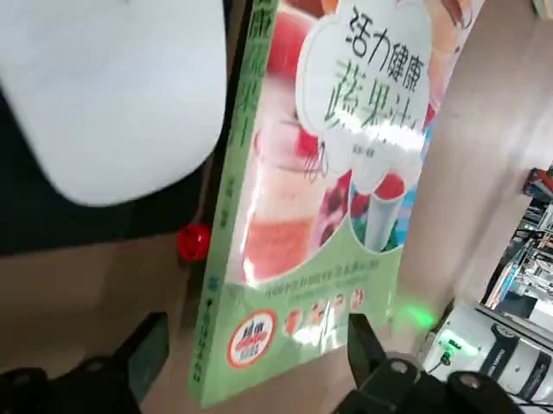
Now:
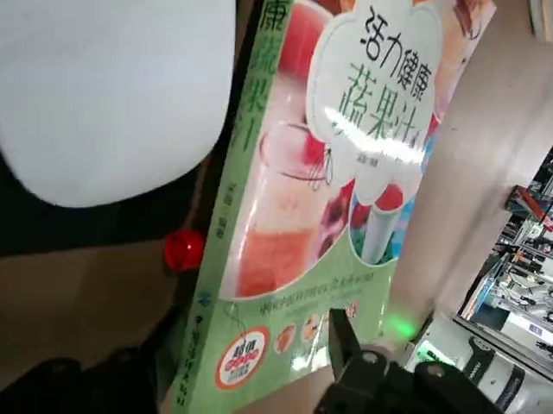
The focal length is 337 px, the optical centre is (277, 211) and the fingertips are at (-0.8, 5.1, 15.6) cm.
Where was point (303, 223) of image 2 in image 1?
[302, 213]
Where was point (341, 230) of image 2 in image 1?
[342, 219]
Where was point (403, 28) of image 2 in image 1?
[389, 23]
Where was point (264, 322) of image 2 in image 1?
[270, 305]
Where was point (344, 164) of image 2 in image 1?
[339, 155]
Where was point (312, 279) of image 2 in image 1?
[315, 265]
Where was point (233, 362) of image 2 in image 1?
[243, 343]
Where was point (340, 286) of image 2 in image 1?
[344, 273]
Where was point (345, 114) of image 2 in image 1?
[336, 108]
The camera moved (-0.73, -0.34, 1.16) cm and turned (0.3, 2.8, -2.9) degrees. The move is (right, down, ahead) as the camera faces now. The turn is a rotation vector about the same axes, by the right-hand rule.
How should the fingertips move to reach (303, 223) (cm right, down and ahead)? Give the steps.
In image 1: (302, 213)
Lens distortion: small
Without the rotation = (302, 213) rotated by (-0.3, -2.8, 2.9) degrees = (285, 216)
Shift in x = 285 − 303 = -18 px
Pixels from centre = 285 − 277 = 8 px
Depth = (focal length × move right − pixels from centre × move ahead) ÷ shift = (337 × (-0.73) − 8 × 1.16) ÷ (-18) = (-246.01 − 9.28) ÷ (-18) = -255.29 ÷ (-18) = 14.2 cm
Right of the camera = (x − centre x) × depth ÷ focal length = (303 − 277) × 14.2 ÷ 337 = 1.1 cm
Down from the camera = (y − centre y) × depth ÷ focal length = (223 − 211) × 14.2 ÷ 337 = 0.5 cm
From the fingertips = (right, down, depth) − fingertips = (1.1, 0.5, 14.2) − (-0.8, 5.1, 15.6) = (1.9, -4.6, -1.4) cm
Between the fingers? no
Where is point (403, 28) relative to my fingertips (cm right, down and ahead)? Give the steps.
In image 1: (389, 23)
Lens distortion: small
Without the rotation = (389, 23) rotated by (-0.3, -2.8, 2.9) degrees = (380, 34)
Shift in x = 380 − 403 = -23 px
Pixels from centre = 380 − 277 = 103 px
Depth = (focal length × move right − pixels from centre × move ahead) ÷ shift = (337 × (-0.73) − 103 × 1.16) ÷ (-23) = (-246.01 − 119.48) ÷ (-23) = -365.49 ÷ (-23) = 15.9 cm
Right of the camera ≈ 6.0 cm
Down from the camera ≈ -8.8 cm
From the fingertips = (right, down, depth) − fingertips = (6.0, -8.8, 15.9) − (-0.8, 5.1, 15.6) = (6.8, -13.9, 0.3) cm
Between the fingers? no
